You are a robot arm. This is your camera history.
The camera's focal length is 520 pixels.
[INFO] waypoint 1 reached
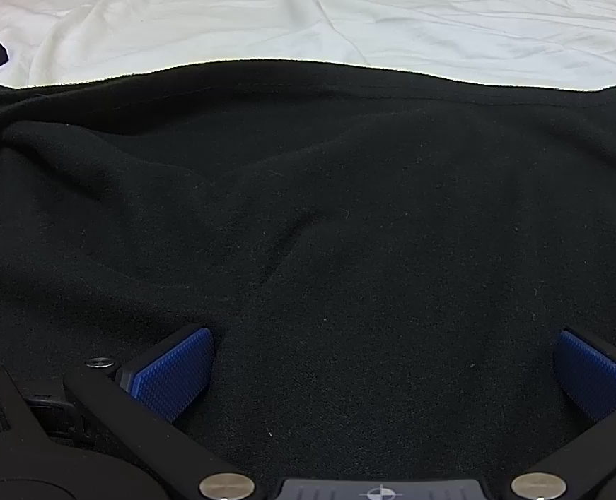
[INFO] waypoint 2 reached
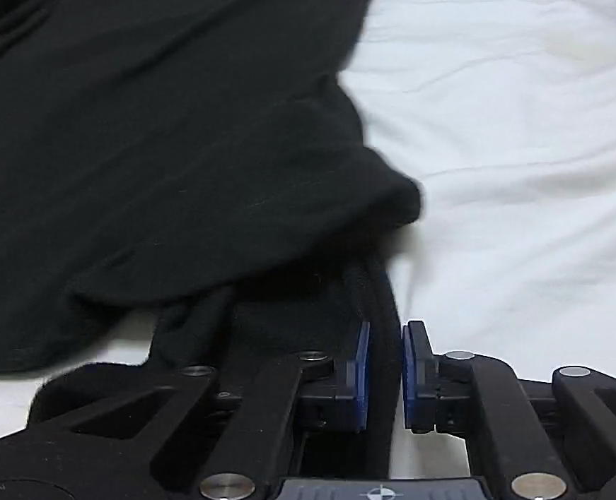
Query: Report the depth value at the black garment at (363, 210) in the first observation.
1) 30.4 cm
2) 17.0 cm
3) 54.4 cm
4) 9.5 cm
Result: 2)
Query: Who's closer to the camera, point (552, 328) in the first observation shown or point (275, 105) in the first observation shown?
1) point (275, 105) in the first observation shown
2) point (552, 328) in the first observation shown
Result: 2)
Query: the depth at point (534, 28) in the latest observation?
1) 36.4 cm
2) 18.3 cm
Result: 1)
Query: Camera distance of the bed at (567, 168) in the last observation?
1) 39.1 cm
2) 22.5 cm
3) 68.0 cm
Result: 2)
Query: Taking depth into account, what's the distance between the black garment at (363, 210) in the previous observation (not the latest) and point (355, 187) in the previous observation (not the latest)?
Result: 1.1 cm
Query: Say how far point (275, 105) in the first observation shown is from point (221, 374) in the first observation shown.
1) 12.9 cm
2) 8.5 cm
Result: 1)
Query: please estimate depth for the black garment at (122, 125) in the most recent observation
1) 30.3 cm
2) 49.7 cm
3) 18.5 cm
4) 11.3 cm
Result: 1)
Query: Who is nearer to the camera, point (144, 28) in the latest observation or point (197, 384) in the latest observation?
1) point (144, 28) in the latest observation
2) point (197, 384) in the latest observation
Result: 2)
